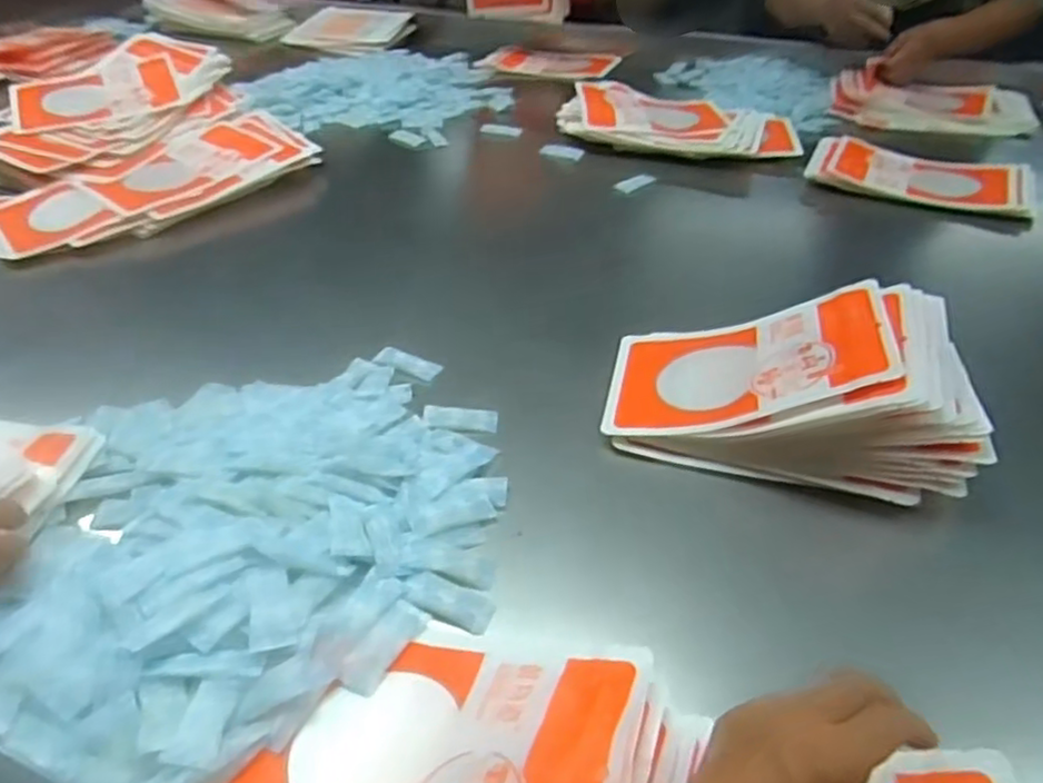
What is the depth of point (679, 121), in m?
1.165
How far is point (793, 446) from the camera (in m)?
0.592
